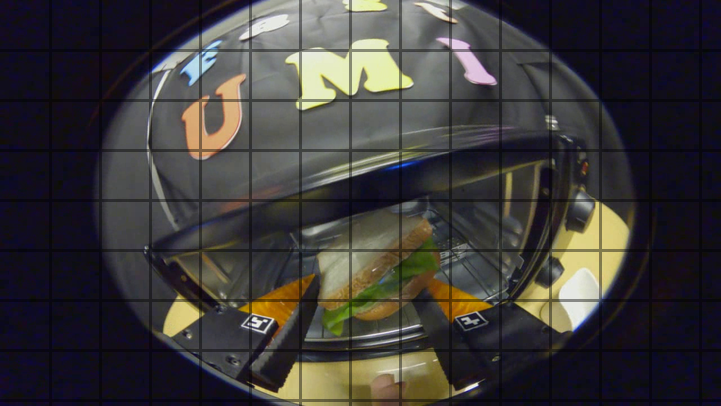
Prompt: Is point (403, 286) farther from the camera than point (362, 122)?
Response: Nope

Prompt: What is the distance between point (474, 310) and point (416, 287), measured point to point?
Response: About 4.8 cm

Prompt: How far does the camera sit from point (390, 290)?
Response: About 11.3 cm

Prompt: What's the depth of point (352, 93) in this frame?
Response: About 42.9 cm

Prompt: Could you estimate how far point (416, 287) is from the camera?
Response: About 11.5 cm

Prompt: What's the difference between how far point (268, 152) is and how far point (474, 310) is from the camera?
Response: About 38.3 cm

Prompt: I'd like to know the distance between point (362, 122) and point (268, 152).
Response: About 28.9 cm

